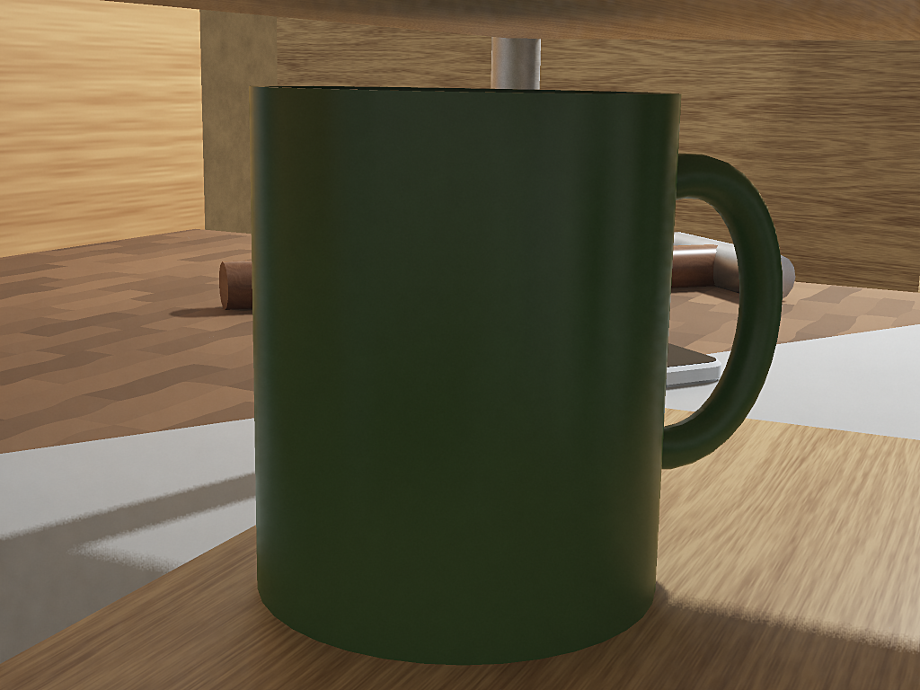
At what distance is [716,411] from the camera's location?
0.290m

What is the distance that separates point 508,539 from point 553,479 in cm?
1.4

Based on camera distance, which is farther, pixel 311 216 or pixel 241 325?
pixel 241 325

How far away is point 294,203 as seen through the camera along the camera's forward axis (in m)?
0.230

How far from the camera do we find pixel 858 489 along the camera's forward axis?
0.342 meters

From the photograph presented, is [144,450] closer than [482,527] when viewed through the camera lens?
No

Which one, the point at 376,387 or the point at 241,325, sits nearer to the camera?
the point at 376,387

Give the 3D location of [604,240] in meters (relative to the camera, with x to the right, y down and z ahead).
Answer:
(0.026, -0.019, 0.227)

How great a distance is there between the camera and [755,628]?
0.253 m

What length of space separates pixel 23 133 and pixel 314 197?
670 millimetres

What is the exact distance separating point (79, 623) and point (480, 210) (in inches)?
4.56

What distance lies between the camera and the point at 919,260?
147.47 inches

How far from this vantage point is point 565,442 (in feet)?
0.757

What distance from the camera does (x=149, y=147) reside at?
0.940 meters

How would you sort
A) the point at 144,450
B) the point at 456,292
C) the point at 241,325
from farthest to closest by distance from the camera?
the point at 241,325, the point at 144,450, the point at 456,292

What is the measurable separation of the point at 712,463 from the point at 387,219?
176 millimetres

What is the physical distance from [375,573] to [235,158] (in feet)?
11.369

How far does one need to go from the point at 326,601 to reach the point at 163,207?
2.506 ft

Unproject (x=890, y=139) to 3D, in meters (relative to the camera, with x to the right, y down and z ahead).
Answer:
(1.282, -0.611, 3.748)

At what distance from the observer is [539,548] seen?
0.233 meters

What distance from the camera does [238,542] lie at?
29.5 centimetres

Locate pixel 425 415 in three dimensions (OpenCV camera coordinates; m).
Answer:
(-0.006, 0.013, 0.225)

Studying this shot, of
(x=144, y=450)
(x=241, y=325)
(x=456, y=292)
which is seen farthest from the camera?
(x=241, y=325)
